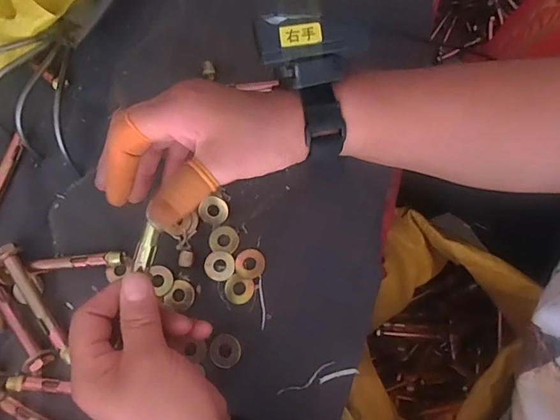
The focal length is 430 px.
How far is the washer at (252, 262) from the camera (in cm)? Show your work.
Endpoints: (250, 248), (250, 279)
Physical span ≈ 2.5 cm
Span in the image = 279 − 248 = 31 px
Depth = focal length × physical span ÷ span in the image = 430 × 2.5 ÷ 31 = 34.7 cm
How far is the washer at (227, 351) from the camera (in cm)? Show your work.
Endpoints: (225, 333), (225, 368)
Physical span ≈ 2.7 cm
Span in the image = 368 − 333 = 35 px
Depth = focal length × physical span ÷ span in the image = 430 × 2.7 ÷ 35 = 33.2 cm
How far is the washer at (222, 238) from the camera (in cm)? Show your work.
Endpoints: (208, 240), (239, 240)
Physical span ≈ 2.6 cm
Span in the image = 239 − 208 = 31 px
Depth = focal length × physical span ÷ span in the image = 430 × 2.6 ÷ 31 = 36.1 cm
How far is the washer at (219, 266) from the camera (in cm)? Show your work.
Endpoints: (203, 265), (234, 265)
Physical span ≈ 2.5 cm
Span in the image = 234 − 203 = 31 px
Depth = focal length × physical span ÷ span in the image = 430 × 2.5 ÷ 31 = 34.7 cm
